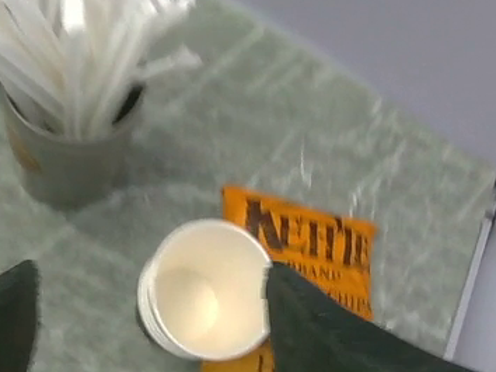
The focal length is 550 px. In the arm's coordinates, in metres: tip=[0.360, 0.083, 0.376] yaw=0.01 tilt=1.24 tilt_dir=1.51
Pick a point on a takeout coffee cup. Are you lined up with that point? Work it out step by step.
Takeout coffee cup: at (199, 289)
Where the gripper would land if lowered vertically: (84, 370)
Offset right in the image ≈ 0.090 m
Offset up in the image ≈ 0.063 m
Image right, in the arm's axes = (cos(yaw), sin(yaw)) = (cos(0.01), sin(0.01)) = (1.000, 0.010)
Image up, in the arm's axes = (-sin(yaw), cos(yaw)) = (-0.010, 1.000)
Move = offset right * image right + offset up * image up = 0.090 * (1.000, 0.010) + 0.063 * (-0.010, 1.000) = (0.089, 0.064) m
Goal = tip + move = (0.360, 0.083) + (0.089, 0.064) = (0.449, 0.147) m
Distance to move = sqrt(0.089^2 + 0.064^2) = 0.110 m
Lined up (within 0.02 m)? 0.110 >= 0.02, so no
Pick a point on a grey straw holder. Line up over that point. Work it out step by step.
Grey straw holder: at (63, 173)
Where the gripper would land if lowered vertically: (84, 370)
Offset right in the image ≈ -0.030 m
Offset up in the image ≈ 0.143 m
Image right, in the arm's axes = (cos(yaw), sin(yaw)) = (cos(0.01), sin(0.01)) = (1.000, 0.010)
Image up, in the arm's axes = (-sin(yaw), cos(yaw)) = (-0.010, 1.000)
Move = offset right * image right + offset up * image up = -0.030 * (1.000, 0.010) + 0.143 * (-0.010, 1.000) = (-0.031, 0.143) m
Goal = tip + move = (0.360, 0.083) + (-0.031, 0.143) = (0.329, 0.226) m
Distance to move = sqrt((-0.031)^2 + 0.143^2) = 0.146 m
Lined up already (within 0.02 m)? 0.146 >= 0.02, so no
